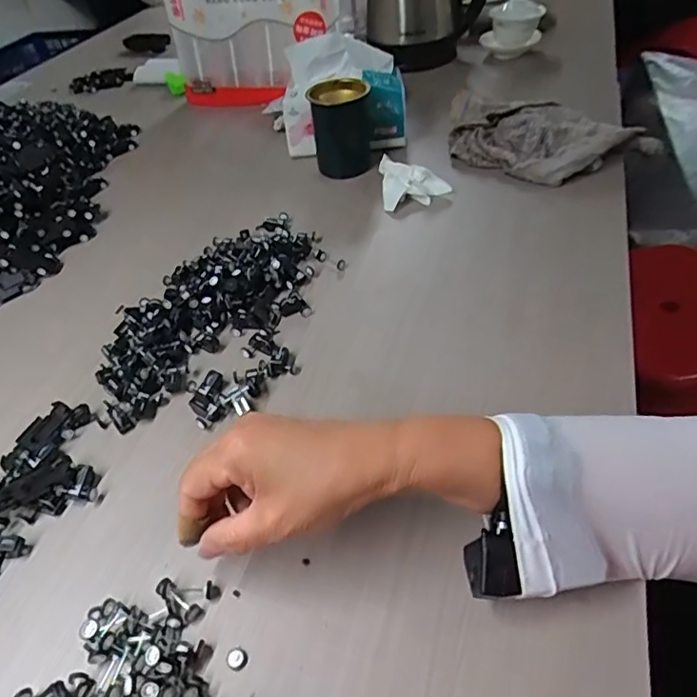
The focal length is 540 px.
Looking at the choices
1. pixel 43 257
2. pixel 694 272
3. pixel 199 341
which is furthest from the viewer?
pixel 694 272

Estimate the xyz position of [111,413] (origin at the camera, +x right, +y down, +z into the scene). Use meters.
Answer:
(-0.196, 0.054, 0.440)

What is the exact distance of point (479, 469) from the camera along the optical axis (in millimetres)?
304

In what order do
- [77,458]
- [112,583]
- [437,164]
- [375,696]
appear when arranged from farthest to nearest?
1. [437,164]
2. [77,458]
3. [112,583]
4. [375,696]

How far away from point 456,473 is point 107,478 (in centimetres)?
26.5

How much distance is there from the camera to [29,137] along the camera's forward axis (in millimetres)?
751

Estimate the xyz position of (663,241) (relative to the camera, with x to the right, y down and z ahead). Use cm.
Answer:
(61.9, -21.3, 110.2)

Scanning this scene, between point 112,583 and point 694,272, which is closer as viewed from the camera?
point 112,583

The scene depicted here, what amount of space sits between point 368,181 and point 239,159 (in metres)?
0.255

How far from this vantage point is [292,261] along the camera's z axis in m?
0.579

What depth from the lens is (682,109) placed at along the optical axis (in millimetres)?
1042

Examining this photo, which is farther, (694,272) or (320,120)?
(694,272)

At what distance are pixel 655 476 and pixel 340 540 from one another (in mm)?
187

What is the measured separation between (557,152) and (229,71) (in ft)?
1.830

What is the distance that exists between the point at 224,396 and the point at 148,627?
0.175 meters

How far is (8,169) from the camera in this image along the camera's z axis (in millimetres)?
661

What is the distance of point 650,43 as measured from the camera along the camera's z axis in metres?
1.594

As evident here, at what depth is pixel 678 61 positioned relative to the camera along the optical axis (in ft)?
3.601

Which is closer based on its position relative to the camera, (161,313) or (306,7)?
(161,313)

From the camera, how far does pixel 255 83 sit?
0.904m

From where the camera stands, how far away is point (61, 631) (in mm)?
331

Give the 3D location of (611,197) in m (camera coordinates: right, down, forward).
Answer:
(0.302, -0.175, 0.637)

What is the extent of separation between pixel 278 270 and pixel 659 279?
64.8 cm
